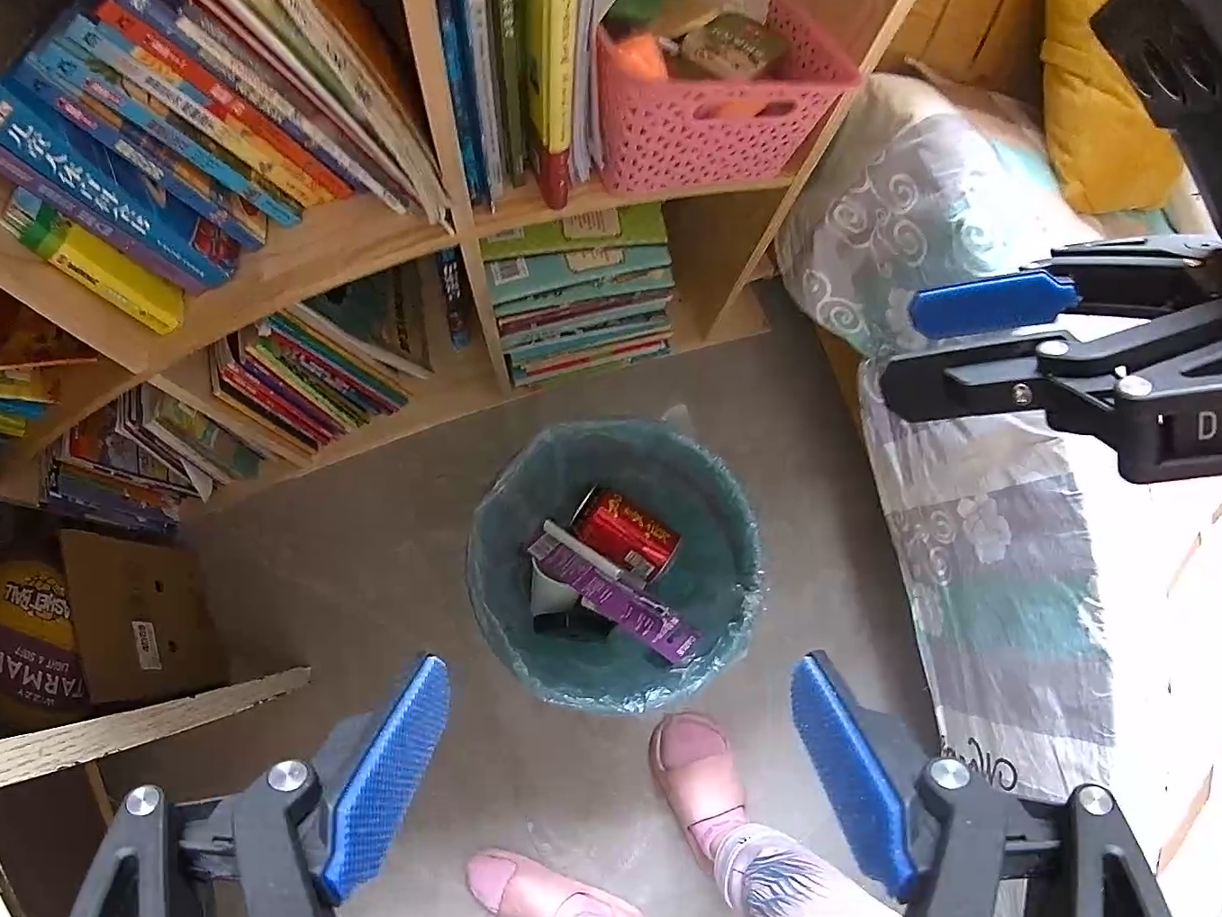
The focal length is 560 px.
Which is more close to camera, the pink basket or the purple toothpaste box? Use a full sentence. Between the pink basket and the purple toothpaste box, the lens is nearest to the pink basket.
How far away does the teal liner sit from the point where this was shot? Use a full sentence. The depth of the teal liner is 52.1 cm.
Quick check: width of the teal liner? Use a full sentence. The teal liner measures 24.3 cm across.
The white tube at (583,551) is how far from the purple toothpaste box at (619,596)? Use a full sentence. distance from the purple toothpaste box to the white tube is roughly 7.1 cm
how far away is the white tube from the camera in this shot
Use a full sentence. Seen from the camera, the white tube lies at a depth of 59.0 cm.
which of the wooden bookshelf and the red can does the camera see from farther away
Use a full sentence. When the wooden bookshelf and the red can are compared by camera distance, the farther is the red can.
